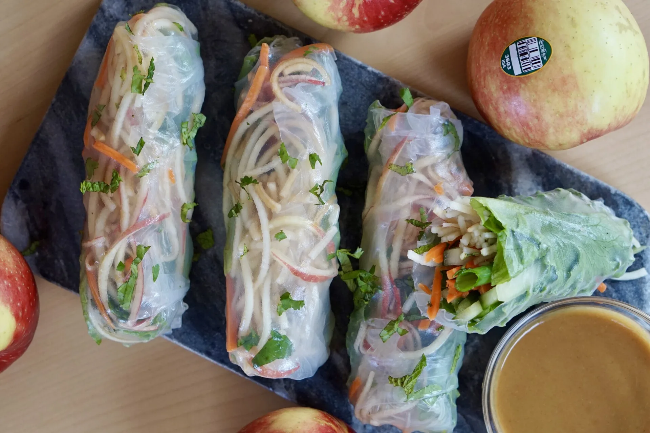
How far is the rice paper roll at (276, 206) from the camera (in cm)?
60.5
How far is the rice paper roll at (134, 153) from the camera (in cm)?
60.5
